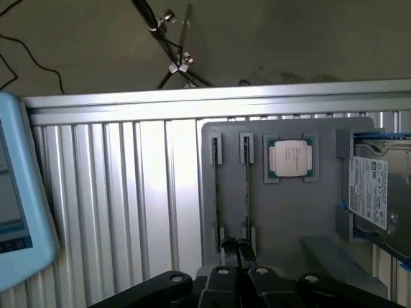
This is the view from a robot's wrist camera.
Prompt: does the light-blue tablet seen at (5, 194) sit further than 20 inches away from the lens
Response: no

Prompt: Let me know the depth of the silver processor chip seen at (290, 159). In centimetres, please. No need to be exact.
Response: 33 centimetres, roughly.

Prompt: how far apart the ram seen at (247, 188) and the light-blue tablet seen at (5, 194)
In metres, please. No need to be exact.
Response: Approximately 0.28 metres.

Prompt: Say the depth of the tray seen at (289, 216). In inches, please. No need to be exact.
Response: It's roughly 13 inches from the lens.

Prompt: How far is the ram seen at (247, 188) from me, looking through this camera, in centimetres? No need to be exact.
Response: It's 34 centimetres away.

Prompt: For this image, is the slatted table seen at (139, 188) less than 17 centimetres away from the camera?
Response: no

